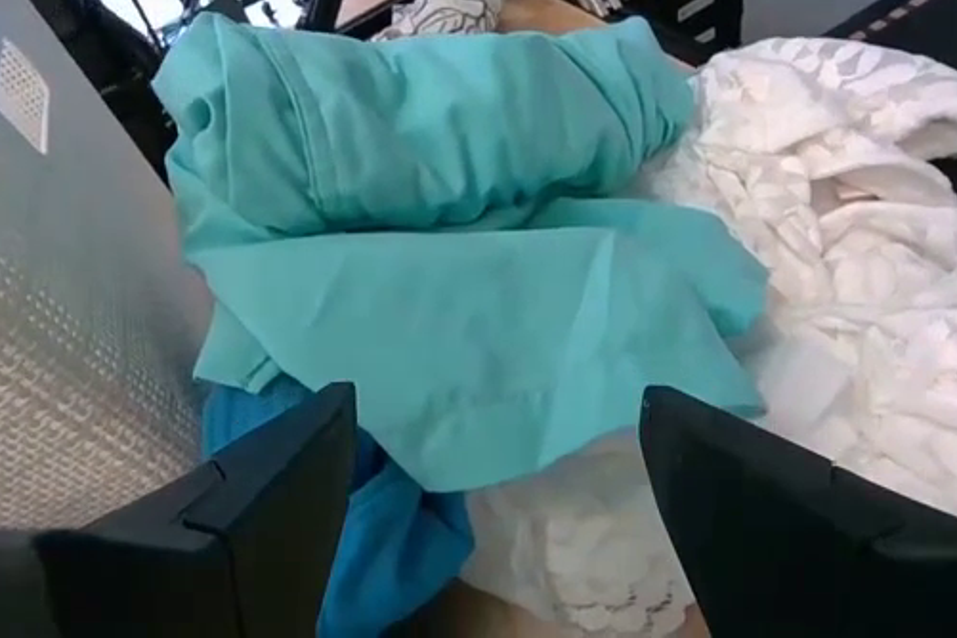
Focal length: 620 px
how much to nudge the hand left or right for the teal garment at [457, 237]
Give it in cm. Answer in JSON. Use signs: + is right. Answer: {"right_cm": -0.6}
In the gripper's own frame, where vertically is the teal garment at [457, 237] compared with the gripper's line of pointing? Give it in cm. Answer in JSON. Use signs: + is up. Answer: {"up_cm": 0.3}
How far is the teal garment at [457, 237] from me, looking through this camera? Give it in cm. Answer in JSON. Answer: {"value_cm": 20.9}
